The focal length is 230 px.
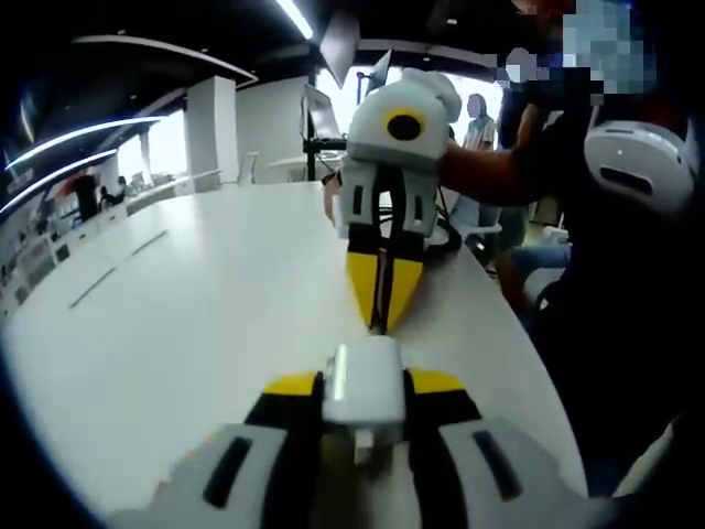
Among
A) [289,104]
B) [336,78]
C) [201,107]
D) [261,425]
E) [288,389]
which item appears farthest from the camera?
[289,104]

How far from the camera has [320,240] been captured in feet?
1.001

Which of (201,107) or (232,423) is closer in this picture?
(232,423)

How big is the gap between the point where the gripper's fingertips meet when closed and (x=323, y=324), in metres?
0.051

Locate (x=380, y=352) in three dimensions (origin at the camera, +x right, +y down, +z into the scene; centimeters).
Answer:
(1.0, 4.0, 10.2)

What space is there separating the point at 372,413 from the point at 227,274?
221 millimetres

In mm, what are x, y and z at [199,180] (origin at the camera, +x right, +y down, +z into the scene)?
(-2488, -1333, 2858)

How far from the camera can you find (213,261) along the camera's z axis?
0.258 m

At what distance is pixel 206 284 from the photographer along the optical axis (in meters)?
0.211

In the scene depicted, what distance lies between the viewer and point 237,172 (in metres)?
3.839

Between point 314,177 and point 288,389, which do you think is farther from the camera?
point 314,177

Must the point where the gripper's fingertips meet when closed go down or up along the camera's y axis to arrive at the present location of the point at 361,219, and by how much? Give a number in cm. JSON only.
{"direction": "up", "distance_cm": 8.3}

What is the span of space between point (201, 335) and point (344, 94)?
15.979ft

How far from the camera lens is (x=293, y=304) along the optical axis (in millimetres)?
189

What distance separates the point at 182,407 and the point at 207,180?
4.013m

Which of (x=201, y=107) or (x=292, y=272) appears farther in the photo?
(x=201, y=107)

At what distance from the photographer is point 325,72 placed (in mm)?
3451

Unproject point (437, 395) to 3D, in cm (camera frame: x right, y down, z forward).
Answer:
(3.3, 5.4, 8.2)

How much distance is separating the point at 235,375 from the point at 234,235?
271 mm

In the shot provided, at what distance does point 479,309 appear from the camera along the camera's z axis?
0.590 ft

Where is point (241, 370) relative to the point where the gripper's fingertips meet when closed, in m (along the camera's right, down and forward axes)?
(-0.073, 0.018, 0.002)

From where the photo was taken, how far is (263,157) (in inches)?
166.79

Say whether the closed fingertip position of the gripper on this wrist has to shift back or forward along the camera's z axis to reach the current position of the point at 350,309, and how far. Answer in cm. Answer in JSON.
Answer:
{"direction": "forward", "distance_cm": 6.1}

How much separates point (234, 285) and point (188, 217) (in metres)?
0.415

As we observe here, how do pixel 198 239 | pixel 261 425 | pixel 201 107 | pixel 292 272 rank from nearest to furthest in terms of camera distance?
pixel 261 425
pixel 292 272
pixel 198 239
pixel 201 107

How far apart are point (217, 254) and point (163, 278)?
8.6cm

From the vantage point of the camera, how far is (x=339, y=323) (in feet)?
0.560
